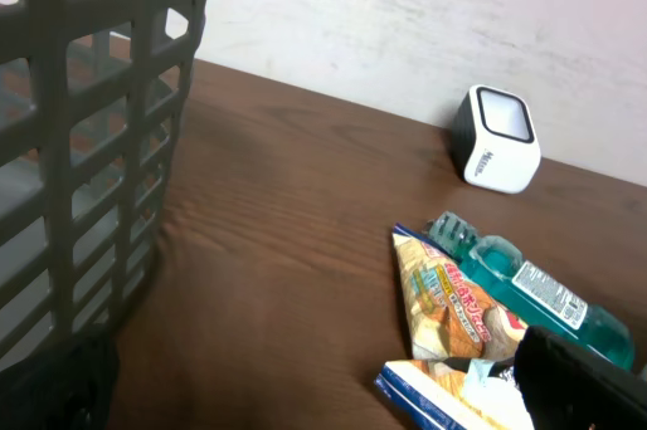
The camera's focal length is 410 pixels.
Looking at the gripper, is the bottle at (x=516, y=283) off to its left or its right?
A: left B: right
B
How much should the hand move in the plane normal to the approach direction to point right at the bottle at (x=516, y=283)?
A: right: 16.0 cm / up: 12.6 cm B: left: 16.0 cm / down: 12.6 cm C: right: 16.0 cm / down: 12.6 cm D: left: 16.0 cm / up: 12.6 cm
C
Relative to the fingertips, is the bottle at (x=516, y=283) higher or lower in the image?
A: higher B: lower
A
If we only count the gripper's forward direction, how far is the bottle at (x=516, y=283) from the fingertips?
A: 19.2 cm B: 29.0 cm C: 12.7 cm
A
